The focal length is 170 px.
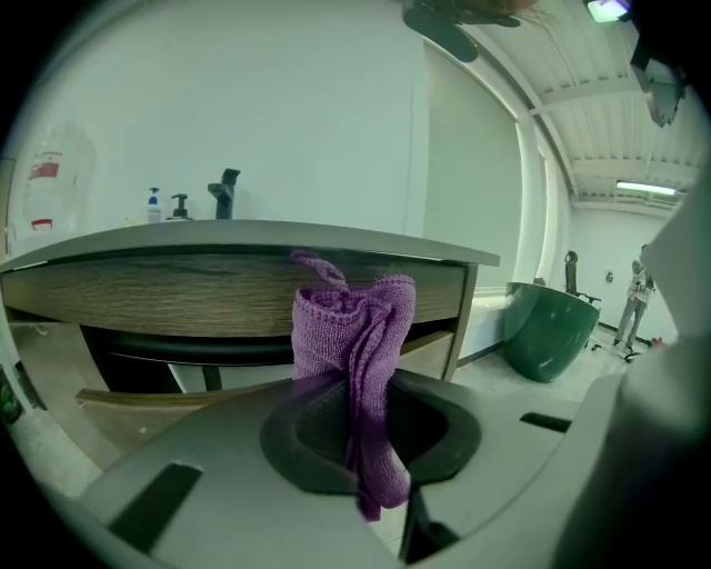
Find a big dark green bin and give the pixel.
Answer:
[550,328]

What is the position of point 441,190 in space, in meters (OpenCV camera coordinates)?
(0.476, -0.541, 0.830)

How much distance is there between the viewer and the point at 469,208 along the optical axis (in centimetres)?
94.4

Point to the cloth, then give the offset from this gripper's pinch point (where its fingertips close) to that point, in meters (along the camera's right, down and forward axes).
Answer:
[353, 353], offset (-0.011, -0.014, -0.019)

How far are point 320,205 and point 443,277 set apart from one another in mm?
514

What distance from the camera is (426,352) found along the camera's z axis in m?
0.154

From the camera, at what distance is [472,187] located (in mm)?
913

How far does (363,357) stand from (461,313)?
0.129 meters

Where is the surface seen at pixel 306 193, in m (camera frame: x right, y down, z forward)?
(-0.175, -0.304, 0.506)

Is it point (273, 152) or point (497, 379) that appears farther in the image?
point (497, 379)

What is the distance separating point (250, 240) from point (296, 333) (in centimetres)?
5.9

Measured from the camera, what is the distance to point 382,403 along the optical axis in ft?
0.297

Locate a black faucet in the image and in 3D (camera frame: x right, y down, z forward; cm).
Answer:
(226, 190), at (-32.8, -23.4, 31.9)

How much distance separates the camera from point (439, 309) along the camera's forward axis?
0.494 feet

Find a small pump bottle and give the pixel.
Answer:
(154,205)

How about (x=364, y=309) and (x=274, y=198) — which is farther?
(x=274, y=198)

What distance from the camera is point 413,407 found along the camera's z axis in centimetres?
7.0

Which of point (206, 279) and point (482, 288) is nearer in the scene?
point (206, 279)

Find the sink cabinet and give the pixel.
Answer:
(167, 292)

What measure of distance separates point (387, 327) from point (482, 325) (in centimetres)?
131.8

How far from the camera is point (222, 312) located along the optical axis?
8.5cm

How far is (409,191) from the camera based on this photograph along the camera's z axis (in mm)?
624
